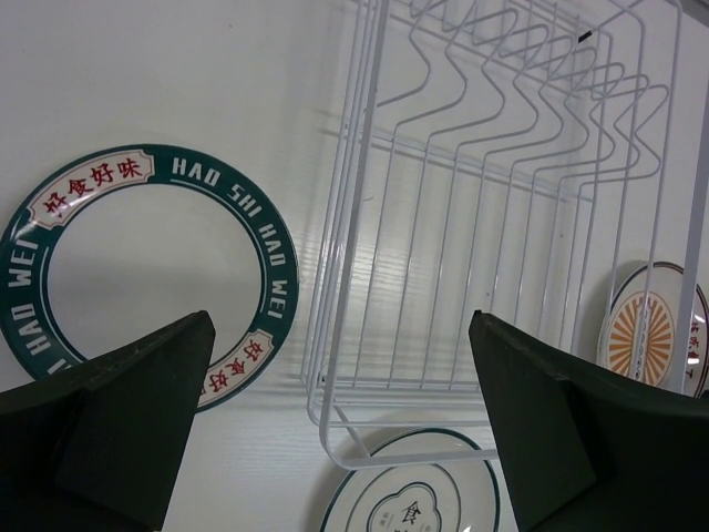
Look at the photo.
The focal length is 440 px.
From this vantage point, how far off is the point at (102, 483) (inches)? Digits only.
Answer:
3.3
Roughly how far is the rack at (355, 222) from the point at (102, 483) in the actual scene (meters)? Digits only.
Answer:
0.283
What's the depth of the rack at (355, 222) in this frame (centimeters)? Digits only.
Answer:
35.2
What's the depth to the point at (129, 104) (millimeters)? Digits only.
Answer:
281
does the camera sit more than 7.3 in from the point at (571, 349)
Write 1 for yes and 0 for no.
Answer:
1
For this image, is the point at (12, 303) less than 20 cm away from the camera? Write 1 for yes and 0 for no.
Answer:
0
